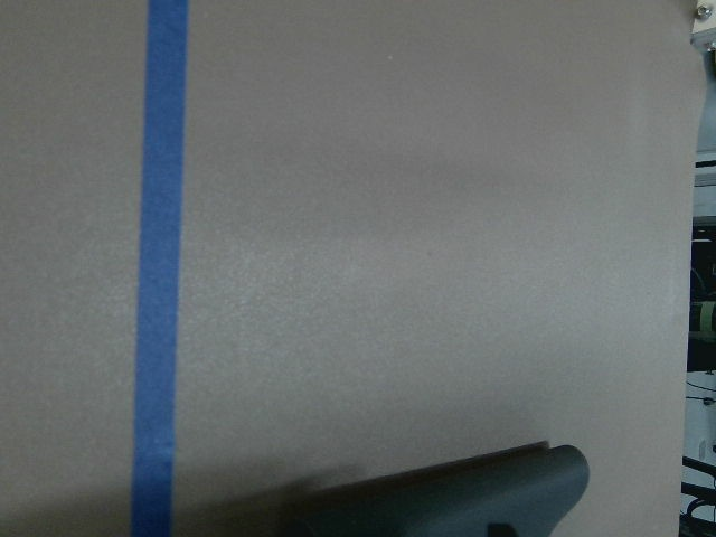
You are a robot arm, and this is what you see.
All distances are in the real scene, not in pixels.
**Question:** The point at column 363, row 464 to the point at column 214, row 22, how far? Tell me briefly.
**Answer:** Somewhere around 0.14 metres.

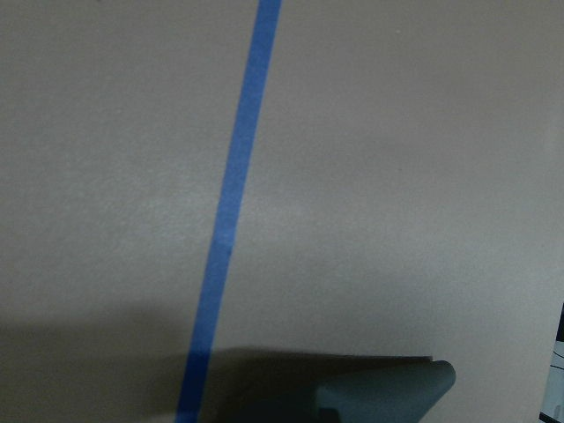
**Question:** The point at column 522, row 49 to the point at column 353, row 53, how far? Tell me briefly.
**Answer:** Somewhere around 0.18 metres.

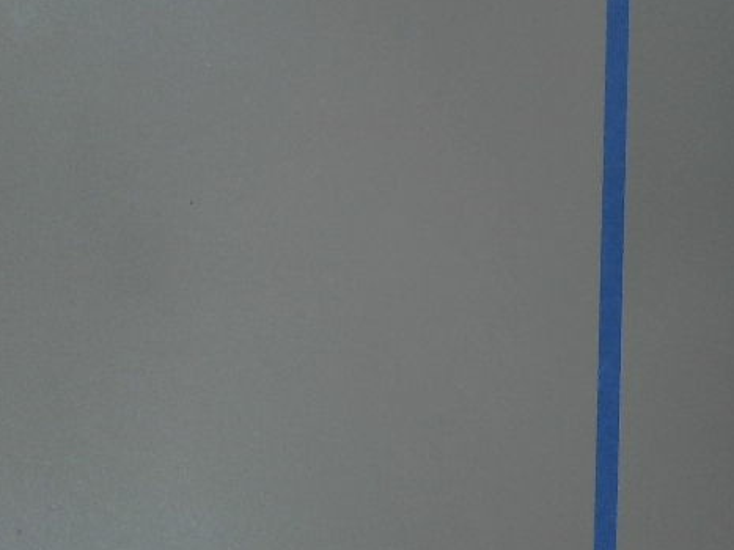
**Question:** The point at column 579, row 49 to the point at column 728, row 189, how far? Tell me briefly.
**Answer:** Somewhere around 0.09 metres.

